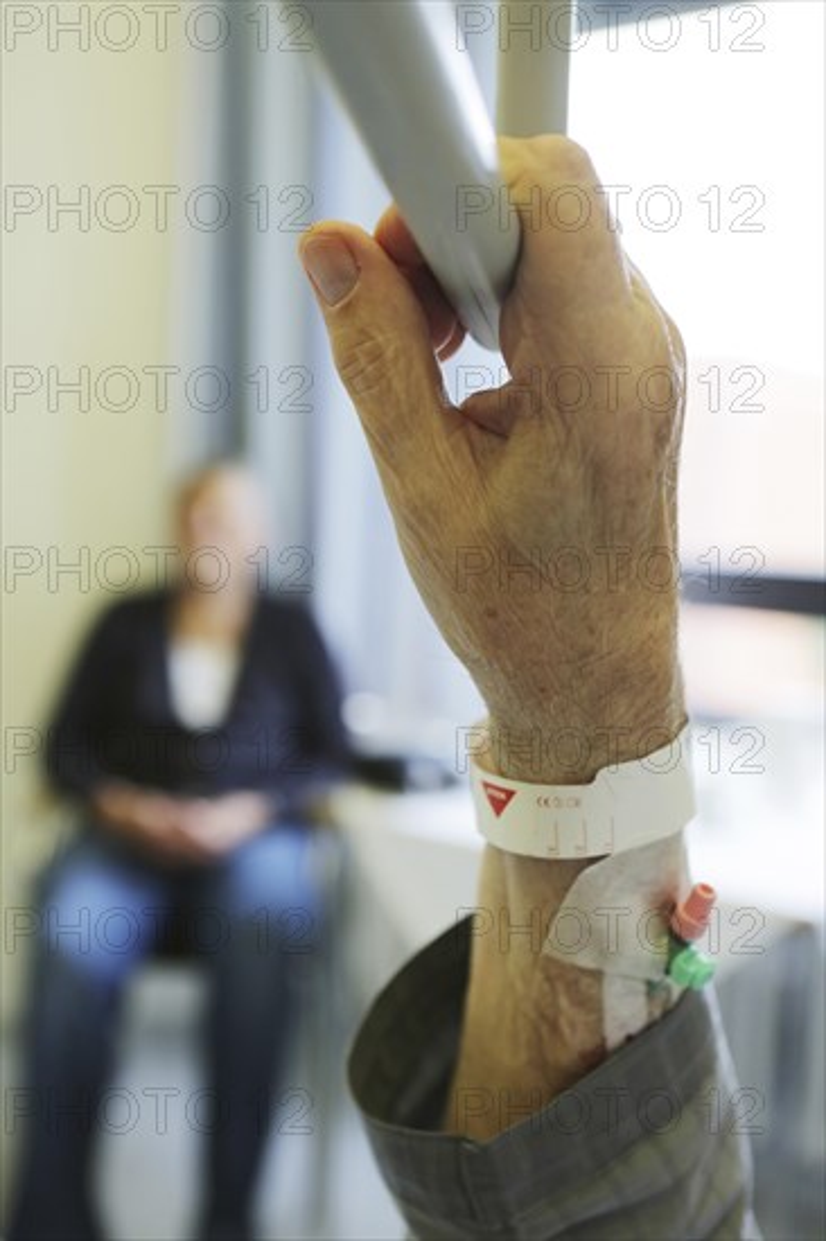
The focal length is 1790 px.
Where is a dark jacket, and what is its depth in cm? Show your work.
Position in the image: (208, 759)
Opposite edges: (57, 711), (339, 711)
Span in the image = 339 - 57 = 282 px
Actual span ~ 46.0 cm
Distance = focal length * actual span / span in the image = 1790 * 46.0 / 282 = 292.0 cm
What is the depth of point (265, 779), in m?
2.894
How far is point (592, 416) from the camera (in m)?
0.867
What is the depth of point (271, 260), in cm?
334.1
